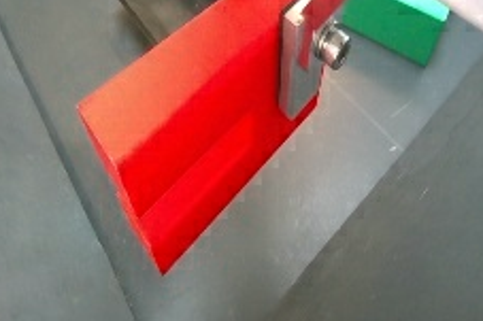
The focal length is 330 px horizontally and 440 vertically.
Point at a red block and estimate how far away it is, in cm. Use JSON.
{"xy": [184, 128], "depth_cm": 10.5}
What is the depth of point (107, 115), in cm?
10.0
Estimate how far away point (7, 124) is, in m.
0.305
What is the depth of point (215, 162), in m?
0.130
